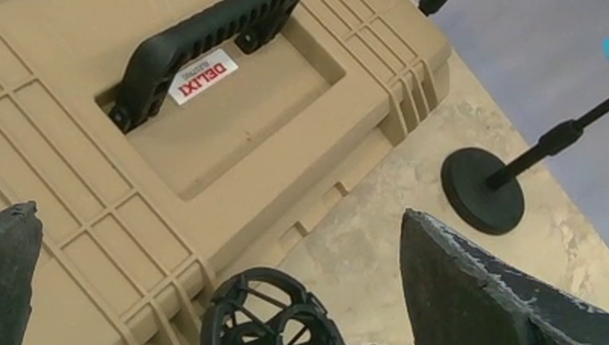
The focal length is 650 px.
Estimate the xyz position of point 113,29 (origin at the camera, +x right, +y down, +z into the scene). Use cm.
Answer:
(-11.7, -8.7, 38.5)

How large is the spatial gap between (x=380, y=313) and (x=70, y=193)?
0.396m

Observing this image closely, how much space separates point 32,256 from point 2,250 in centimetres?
1.9

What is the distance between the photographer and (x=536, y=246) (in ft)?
2.611

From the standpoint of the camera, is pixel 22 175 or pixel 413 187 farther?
pixel 413 187

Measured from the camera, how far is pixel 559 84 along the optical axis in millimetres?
868

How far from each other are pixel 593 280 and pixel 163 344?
0.637 metres

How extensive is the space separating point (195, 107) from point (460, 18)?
0.622m

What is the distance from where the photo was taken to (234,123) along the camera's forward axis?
1.373 feet

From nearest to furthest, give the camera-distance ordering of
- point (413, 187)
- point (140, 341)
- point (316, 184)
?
point (140, 341)
point (316, 184)
point (413, 187)

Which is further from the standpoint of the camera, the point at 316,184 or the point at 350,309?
the point at 350,309

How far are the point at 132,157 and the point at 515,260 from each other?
545mm

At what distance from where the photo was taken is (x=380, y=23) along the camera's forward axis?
0.505m

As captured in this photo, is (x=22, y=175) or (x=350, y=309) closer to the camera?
(x=22, y=175)

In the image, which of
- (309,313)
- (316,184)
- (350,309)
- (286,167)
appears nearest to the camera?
(309,313)

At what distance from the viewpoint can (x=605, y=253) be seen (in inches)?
33.42

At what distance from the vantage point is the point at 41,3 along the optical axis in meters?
0.368

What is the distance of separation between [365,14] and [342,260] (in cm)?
26.0

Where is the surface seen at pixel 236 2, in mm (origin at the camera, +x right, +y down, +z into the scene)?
(-40, -99, 372)

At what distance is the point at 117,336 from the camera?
0.999 feet

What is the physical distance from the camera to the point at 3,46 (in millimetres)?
344

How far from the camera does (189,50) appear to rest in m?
0.345

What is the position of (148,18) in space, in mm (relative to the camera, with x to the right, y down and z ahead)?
(-100, -97, 401)
